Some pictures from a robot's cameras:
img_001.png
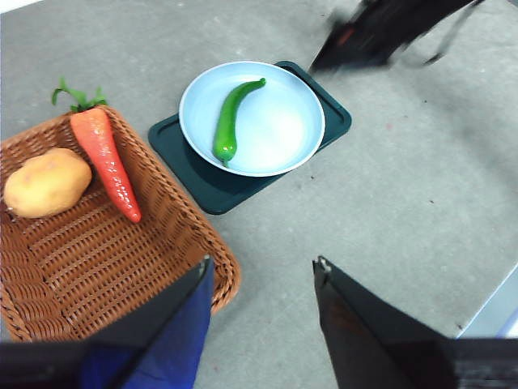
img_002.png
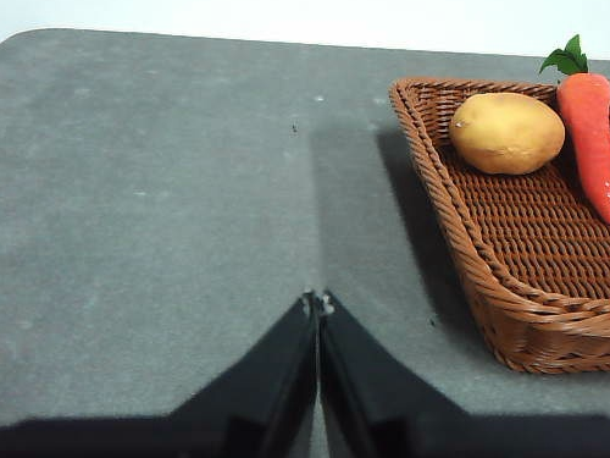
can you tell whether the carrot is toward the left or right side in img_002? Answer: right
